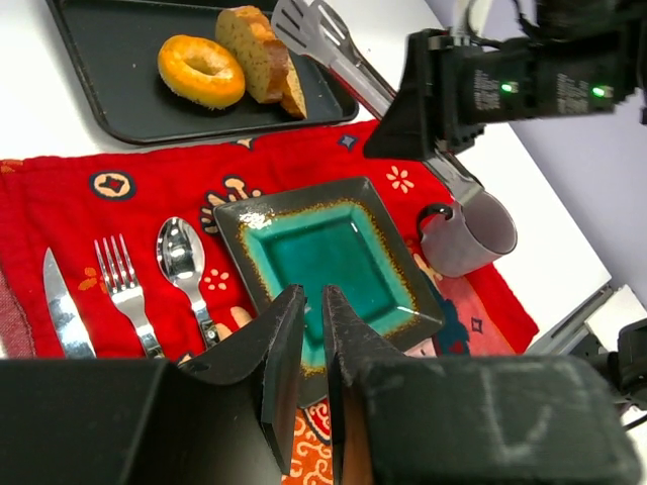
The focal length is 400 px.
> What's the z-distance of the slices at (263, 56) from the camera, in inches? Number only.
17.8
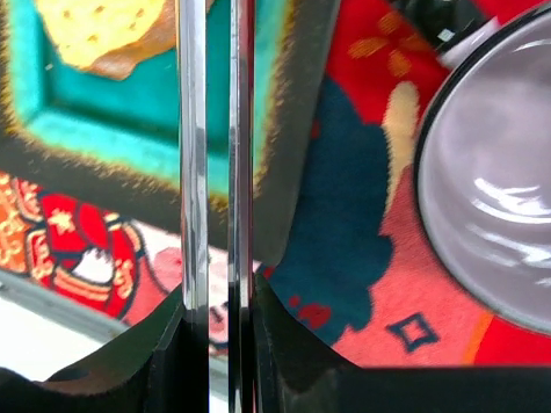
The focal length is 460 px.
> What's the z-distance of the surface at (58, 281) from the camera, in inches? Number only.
11.7
